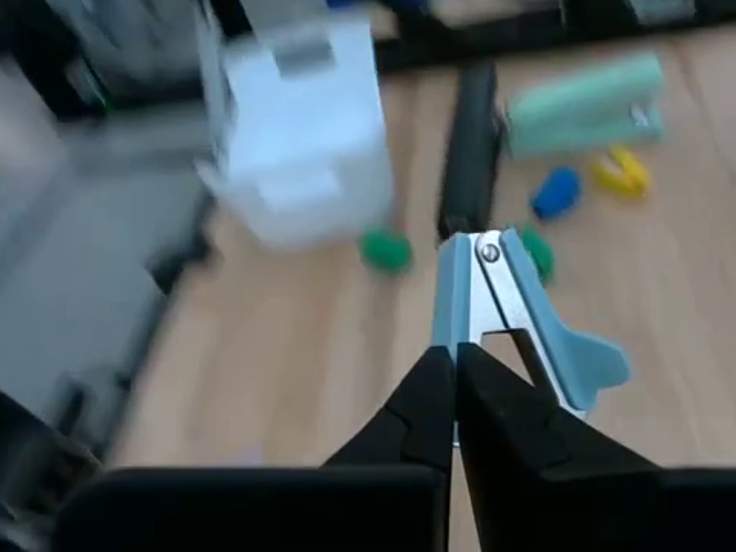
Which is at a greater distance from the camera, the spot at pixel (89, 210) or the spot at pixel (405, 54)?
spot at pixel (89, 210)
Which is at a greater distance from the camera, the spot at pixel (227, 437) or the spot at pixel (569, 106)?
spot at pixel (569, 106)
Which is at a greater distance from the camera, the spot at pixel (604, 126) or the spot at pixel (57, 72)?
spot at pixel (57, 72)
From the camera, how far is the spot at pixel (243, 450), in mm?
308
